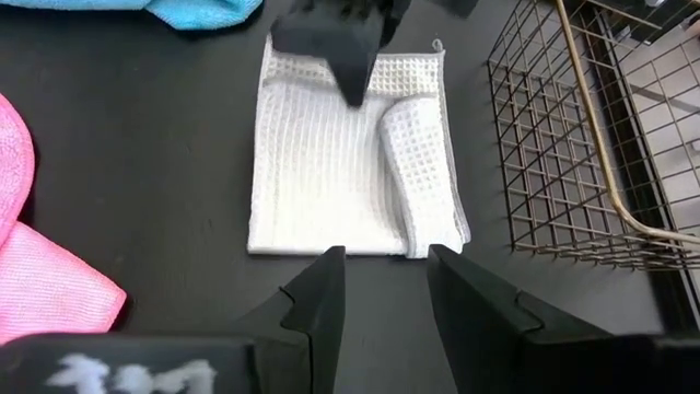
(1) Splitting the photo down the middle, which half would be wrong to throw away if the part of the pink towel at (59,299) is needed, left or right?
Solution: Left.
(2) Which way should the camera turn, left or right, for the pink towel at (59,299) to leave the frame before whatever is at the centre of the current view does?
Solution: Right.
